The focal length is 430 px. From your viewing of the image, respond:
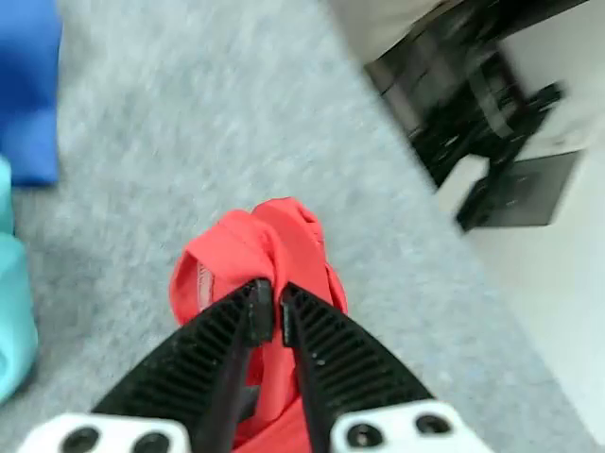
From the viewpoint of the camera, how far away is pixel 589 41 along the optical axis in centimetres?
99.3

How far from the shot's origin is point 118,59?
27.3 centimetres

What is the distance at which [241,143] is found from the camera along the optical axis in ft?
1.010

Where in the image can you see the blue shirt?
(28, 94)

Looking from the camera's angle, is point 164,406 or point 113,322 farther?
point 113,322

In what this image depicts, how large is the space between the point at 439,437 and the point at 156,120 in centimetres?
25.8

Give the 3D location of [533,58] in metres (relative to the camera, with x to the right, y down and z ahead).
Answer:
(0.631, -0.424, 1.121)

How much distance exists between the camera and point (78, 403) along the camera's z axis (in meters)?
0.243

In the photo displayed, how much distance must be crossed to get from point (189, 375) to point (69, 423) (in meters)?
0.025

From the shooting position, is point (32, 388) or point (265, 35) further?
point (265, 35)

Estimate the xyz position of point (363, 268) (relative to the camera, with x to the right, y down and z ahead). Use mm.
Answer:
(59, 38, 346)

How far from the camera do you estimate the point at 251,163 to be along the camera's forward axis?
31.1 cm

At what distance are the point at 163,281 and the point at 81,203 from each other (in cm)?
6.7

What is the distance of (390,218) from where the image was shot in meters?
0.363

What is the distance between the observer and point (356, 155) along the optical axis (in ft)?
1.153

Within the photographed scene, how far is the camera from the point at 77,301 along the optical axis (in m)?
0.251

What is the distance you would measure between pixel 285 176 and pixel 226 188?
47 millimetres

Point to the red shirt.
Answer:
[256,245]

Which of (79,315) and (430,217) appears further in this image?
(430,217)
